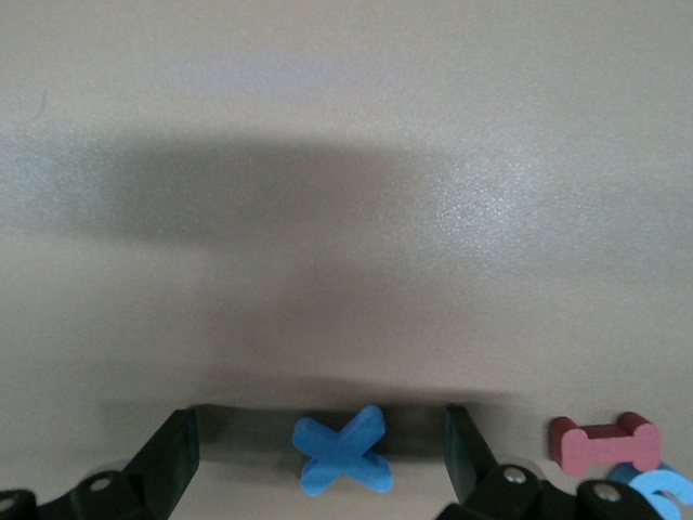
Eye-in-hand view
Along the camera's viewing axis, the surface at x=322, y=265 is 5.3 inches out.
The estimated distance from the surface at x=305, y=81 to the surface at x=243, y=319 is 3.0 inches.
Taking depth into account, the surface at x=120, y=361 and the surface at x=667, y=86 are 7.6 inches apart.
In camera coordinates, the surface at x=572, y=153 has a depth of 5.0 inches.
